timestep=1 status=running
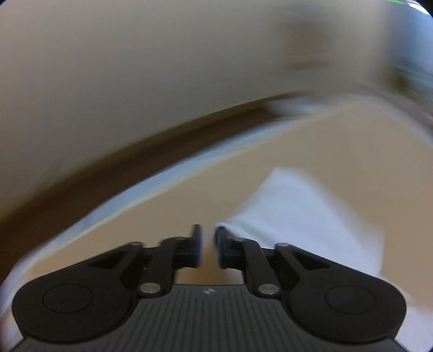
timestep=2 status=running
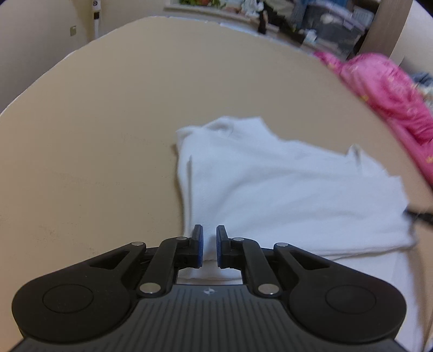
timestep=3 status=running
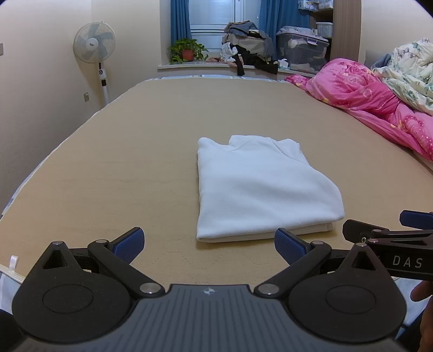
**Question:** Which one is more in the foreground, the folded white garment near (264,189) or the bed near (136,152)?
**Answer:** The folded white garment

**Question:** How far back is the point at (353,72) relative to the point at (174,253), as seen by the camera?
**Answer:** Approximately 0.705 meters

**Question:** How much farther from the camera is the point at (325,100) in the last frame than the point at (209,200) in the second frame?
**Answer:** 0.922 meters

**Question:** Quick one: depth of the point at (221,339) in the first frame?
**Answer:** Approximately 0.040 meters

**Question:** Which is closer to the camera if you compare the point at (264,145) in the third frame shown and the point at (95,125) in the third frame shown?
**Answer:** The point at (264,145) in the third frame shown

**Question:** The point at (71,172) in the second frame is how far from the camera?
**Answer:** Approximately 0.208 meters

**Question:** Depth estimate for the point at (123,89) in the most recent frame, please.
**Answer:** Approximately 2.027 meters

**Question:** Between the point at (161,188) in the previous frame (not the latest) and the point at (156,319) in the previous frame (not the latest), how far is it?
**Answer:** Approximately 0.188 meters

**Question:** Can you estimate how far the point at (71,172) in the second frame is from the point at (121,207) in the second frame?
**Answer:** Approximately 0.089 meters

